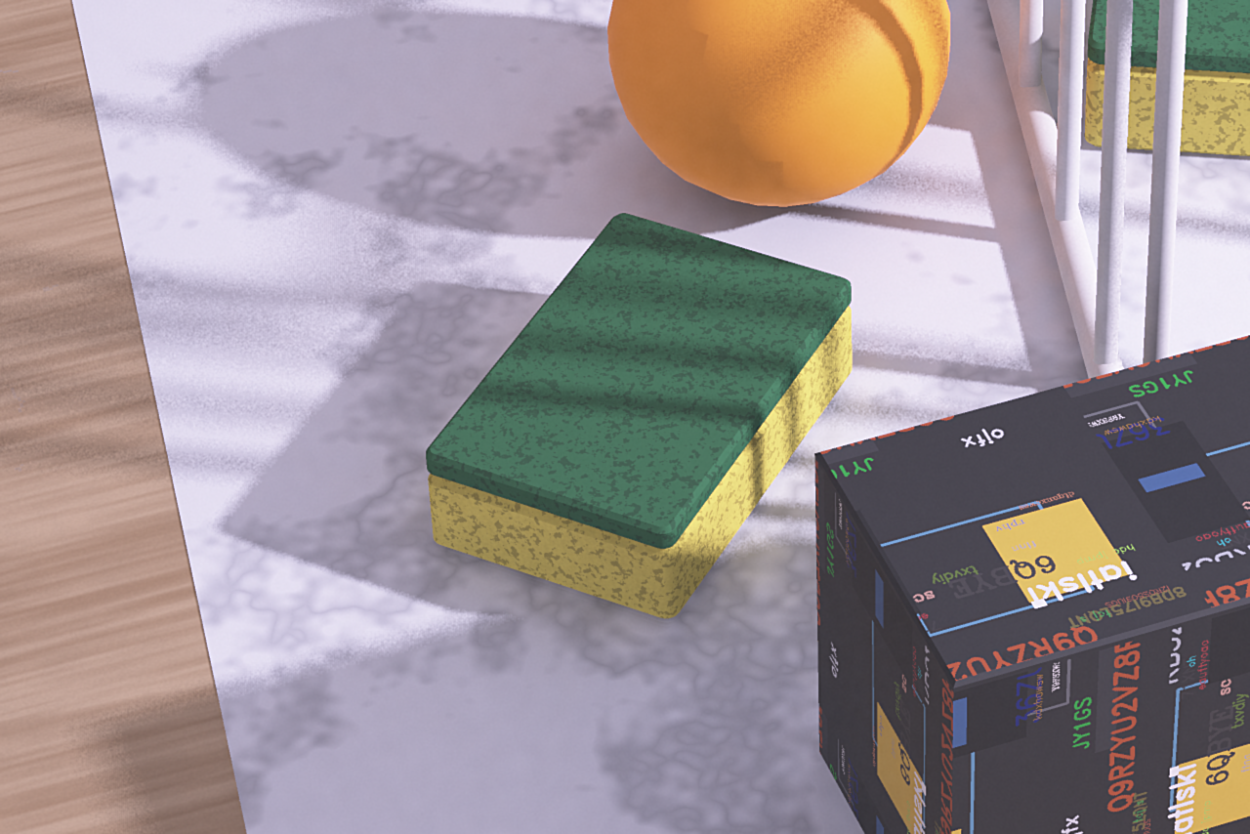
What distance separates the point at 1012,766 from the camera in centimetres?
81.0

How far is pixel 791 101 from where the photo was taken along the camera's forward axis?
0.974 metres

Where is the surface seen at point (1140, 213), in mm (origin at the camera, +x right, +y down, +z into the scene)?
(114, -45, 1012)

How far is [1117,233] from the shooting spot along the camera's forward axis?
3.076 ft

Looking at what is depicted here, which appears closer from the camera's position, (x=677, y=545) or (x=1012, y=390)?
(x=677, y=545)

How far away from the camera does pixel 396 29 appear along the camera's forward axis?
107.4 cm

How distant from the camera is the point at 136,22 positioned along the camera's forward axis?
3.543 feet

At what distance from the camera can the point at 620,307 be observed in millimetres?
954

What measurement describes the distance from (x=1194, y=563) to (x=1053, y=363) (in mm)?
168

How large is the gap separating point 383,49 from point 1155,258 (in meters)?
0.253

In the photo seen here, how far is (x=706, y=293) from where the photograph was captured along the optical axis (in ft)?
3.138

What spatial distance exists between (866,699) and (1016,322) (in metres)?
0.161

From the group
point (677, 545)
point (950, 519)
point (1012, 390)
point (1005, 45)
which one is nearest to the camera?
point (950, 519)

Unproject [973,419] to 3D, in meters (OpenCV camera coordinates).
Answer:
(0.064, 0.000, 0.843)

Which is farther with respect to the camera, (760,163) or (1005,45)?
(1005,45)

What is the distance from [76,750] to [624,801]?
11.0cm

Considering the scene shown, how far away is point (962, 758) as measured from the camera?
0.804 metres
